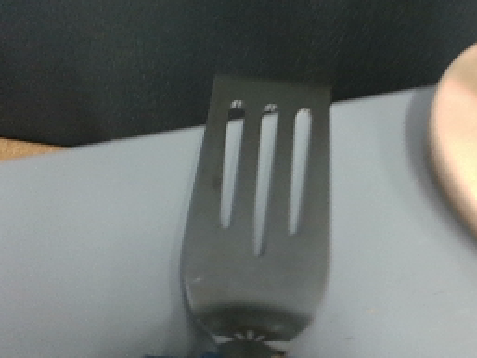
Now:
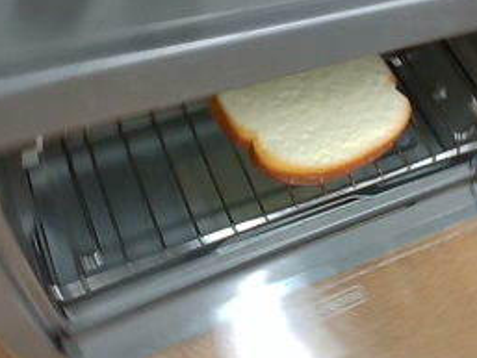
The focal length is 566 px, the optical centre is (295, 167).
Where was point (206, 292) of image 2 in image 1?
out of view
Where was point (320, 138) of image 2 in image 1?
out of view
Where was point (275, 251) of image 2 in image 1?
out of view
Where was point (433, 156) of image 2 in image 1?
out of view
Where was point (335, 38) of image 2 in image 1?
out of view
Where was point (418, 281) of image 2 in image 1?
out of view
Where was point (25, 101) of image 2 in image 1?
out of view
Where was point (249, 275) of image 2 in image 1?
out of view
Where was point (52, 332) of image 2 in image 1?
out of view
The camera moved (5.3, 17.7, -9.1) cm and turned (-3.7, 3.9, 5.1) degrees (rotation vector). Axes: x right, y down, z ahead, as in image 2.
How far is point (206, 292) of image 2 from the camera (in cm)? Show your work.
Same point in image 1: out of view, so can't triangulate
Depth: about 33.3 cm
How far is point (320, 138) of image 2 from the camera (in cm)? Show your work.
Same point in image 1: out of view, so can't triangulate
Depth: about 29.9 cm
